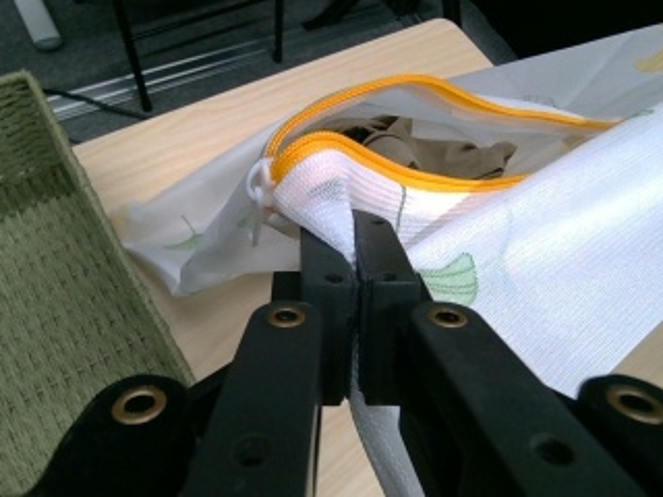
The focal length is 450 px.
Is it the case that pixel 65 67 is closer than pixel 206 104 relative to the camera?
No

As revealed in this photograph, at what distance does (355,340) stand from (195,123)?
430 mm

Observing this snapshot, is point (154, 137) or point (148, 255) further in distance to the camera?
point (154, 137)

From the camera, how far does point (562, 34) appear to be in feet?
4.349

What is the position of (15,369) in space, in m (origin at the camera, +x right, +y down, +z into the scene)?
(-0.246, 0.094, 0.335)

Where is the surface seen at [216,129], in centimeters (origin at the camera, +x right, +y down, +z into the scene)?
(-12.2, -12.6, 46.9)

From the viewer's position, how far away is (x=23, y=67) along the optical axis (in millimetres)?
1114

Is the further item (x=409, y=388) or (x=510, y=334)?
(x=510, y=334)

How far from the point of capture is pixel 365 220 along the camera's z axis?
12.0 centimetres

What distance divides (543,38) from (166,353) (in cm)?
147.2

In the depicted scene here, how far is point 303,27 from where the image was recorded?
1.408 metres

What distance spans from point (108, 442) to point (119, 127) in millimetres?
1217

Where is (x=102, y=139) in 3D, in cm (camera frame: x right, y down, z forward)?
(-22.8, -10.8, 43.3)

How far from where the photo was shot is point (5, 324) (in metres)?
0.346

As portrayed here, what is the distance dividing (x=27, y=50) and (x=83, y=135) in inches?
12.32

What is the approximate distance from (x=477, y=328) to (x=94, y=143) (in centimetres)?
45.5

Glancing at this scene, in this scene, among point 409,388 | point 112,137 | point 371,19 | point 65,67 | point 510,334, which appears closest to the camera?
point 409,388

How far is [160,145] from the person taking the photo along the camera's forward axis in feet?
1.462

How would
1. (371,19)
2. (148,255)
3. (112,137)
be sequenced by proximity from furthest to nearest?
(371,19)
(112,137)
(148,255)

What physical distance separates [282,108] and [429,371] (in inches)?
18.63

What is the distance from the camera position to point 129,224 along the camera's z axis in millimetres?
403

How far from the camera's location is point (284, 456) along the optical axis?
0.050 meters

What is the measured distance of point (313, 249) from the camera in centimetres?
10.2
